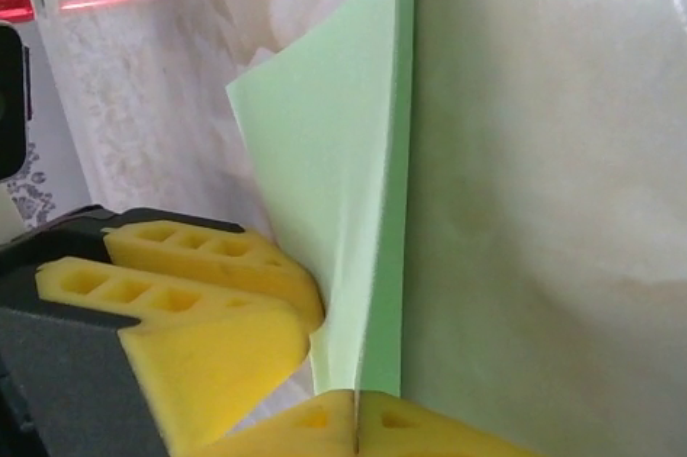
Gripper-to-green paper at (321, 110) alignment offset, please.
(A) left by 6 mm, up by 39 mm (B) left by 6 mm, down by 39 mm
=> A
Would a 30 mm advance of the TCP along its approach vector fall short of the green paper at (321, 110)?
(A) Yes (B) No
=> A
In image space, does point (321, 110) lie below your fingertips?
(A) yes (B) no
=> B
